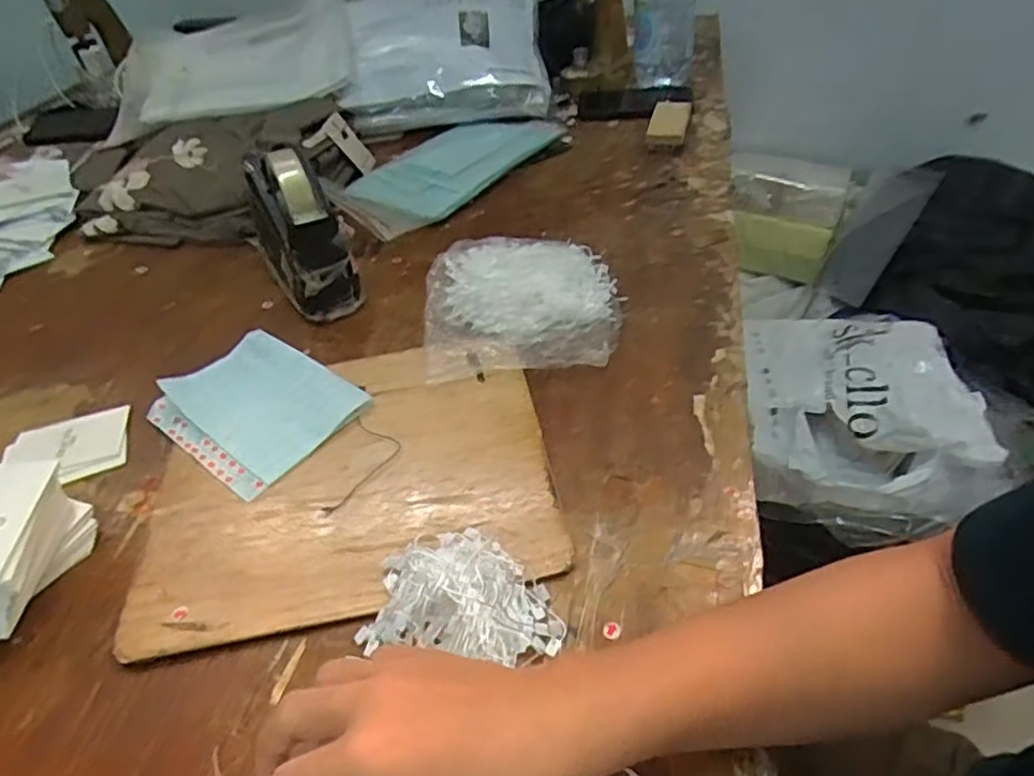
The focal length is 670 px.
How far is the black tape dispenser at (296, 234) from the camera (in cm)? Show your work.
Edges: (268, 148), (333, 322)
Actual span ~ 18.5 cm
Apparent span = sqrt((333 - 268)**2 + (322 - 148)**2) = 186 px
Depth = focal length * actual span / apparent span = 670 * 18.5 / 186 = 66.6 cm
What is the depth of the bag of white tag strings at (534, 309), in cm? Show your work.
Edges: (424, 309), (620, 309)
Actual span ~ 17.8 cm
Apparent span = 620 - 424 = 196 px
Depth = focal length * actual span / apparent span = 670 * 17.8 / 196 = 60.8 cm
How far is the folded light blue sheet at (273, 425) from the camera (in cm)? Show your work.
Edges: (159, 378), (279, 479)
Actual span ~ 13.0 cm
Apparent span = sqrt((279 - 159)**2 + (479 - 378)**2) = 157 px
Depth = focal length * actual span / apparent span = 670 * 13.0 / 157 = 55.5 cm
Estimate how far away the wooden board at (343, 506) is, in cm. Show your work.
Edges: (113, 640), (572, 542)
Actual span ~ 34.8 cm
Apparent span = sqrt((572 - 113)**2 + (640 - 542)**2) = 469 px
Depth = focal length * actual span / apparent span = 670 * 34.8 / 469 = 49.7 cm
